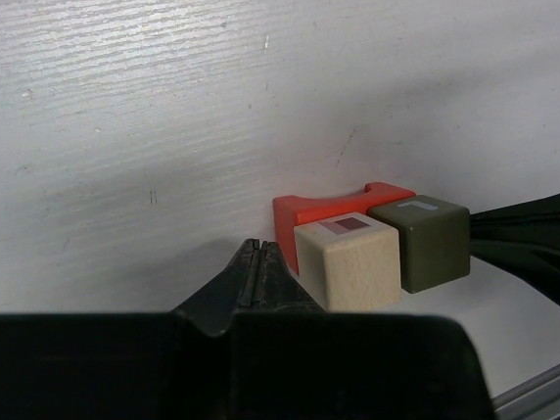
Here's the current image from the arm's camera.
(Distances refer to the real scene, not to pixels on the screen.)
Prompt: The spot at pixel (354, 112) from the spot at pixel (388, 198), distance?
Response: about 0.047 metres

Prompt: Work out how far the spot at pixel (435, 261) is from the camera's viewpoint.
Response: about 0.147 metres

Prompt: Depth check: which is nearer the camera, the spot at pixel (74, 1) or the spot at pixel (307, 172)?
Response: the spot at pixel (74, 1)

Prompt: Depth reading at the spot at pixel (55, 259)?
Response: about 0.157 metres

Prompt: Where along the depth axis is the spot at pixel (388, 198), counting from the camera?
Response: about 0.168 metres

Prompt: For the log: distance between the spot at pixel (435, 261) and the spot at pixel (558, 394)?
Response: about 0.250 metres

Prompt: Given the spot at pixel (354, 112) and the spot at pixel (558, 394), return the one farther from the camera.
Response: the spot at pixel (558, 394)

Prompt: What's the distance between the spot at pixel (55, 259) and the spot at pixel (74, 1)?
Response: about 0.101 metres

